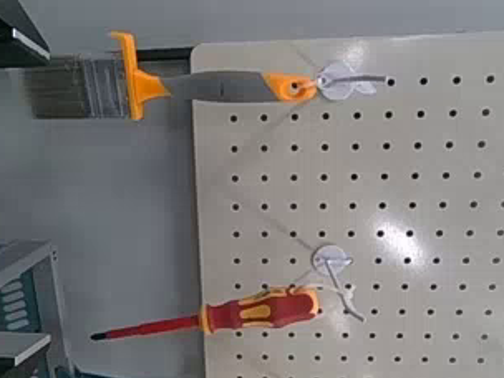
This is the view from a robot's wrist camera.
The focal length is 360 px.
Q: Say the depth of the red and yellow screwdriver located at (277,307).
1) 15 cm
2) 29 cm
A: 2
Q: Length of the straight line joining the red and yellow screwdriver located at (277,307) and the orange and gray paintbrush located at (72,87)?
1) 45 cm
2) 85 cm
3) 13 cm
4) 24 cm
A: 4
